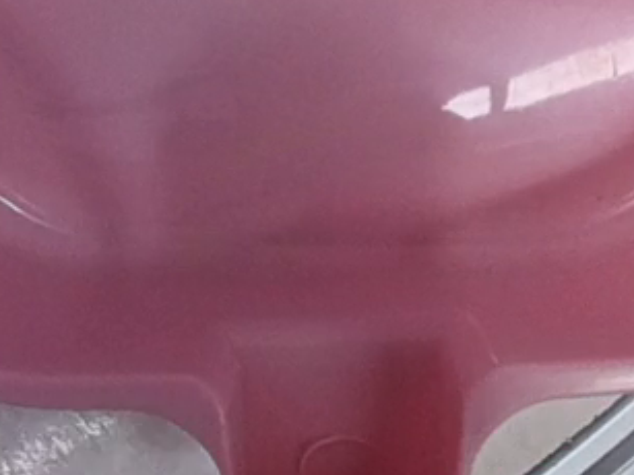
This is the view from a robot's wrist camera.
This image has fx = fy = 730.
Prompt: Taking depth into account, what's the distance between the spot at (628,54) and the spot at (308,219)?
Options: 9.2 centimeters | 5.5 centimeters | 25.5 centimeters | 15.3 centimeters
Response: 5.5 centimeters

Prompt: How far does the camera sit from the spot at (552,120)?
Options: 10.3 centimeters | 7.0 centimeters
Response: 10.3 centimeters

Prompt: How far into the scene is the spot at (335,110), counting from the camera?
Options: 2.3 centimeters | 4.8 centimeters | 10.1 centimeters
Response: 10.1 centimeters

Prompt: depth from camera for the spot at (147,135)
Options: 9.8 centimeters | 17.1 centimeters | 29.8 centimeters
Response: 9.8 centimeters

Prompt: Range to the spot at (308,219)?
Options: 15.5 centimeters | 6.7 centimeters | 10.2 centimeters
Response: 10.2 centimeters

